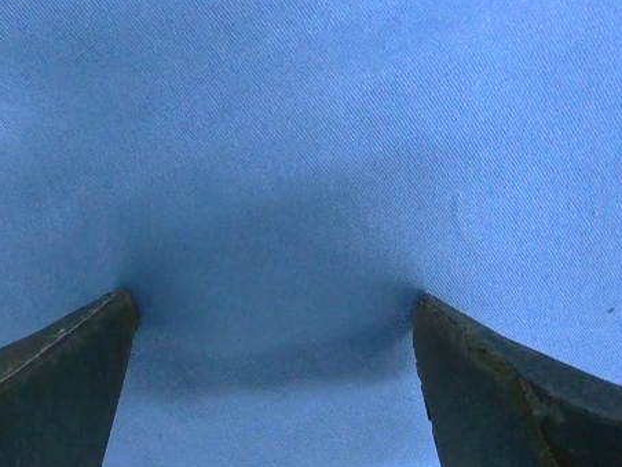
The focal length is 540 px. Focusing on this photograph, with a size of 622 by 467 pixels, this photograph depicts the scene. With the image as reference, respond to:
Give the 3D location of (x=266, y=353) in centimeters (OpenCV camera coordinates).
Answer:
(-1.3, 3.4, 15.4)

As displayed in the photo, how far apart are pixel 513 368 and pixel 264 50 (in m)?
0.087

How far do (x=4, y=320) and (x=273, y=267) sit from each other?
78mm

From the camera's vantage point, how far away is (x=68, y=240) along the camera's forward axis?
0.140 meters

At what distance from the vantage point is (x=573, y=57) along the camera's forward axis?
0.132 meters

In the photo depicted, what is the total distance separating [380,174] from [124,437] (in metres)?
0.110

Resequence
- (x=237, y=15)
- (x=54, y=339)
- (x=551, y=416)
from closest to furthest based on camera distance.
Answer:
(x=551, y=416)
(x=54, y=339)
(x=237, y=15)

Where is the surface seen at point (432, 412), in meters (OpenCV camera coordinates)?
(0.029, 0.042, 0.129)

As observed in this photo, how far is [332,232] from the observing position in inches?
5.65

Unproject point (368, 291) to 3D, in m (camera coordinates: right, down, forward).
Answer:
(0.015, 0.016, 0.150)

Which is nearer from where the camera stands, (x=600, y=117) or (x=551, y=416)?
(x=551, y=416)

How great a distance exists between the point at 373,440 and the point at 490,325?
0.050m

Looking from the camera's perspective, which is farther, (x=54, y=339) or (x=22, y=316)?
(x=22, y=316)

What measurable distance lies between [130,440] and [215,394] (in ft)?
0.104

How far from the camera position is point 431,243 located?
146 millimetres

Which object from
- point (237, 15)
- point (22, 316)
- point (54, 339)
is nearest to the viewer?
point (54, 339)

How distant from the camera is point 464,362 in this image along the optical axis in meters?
0.108

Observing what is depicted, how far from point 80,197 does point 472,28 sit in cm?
10.5

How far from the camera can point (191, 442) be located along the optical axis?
16.3 centimetres

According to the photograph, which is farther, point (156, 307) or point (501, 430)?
point (156, 307)

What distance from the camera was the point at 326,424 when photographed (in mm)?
163

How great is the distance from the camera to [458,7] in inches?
5.00

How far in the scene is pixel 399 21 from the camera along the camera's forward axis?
0.127 metres
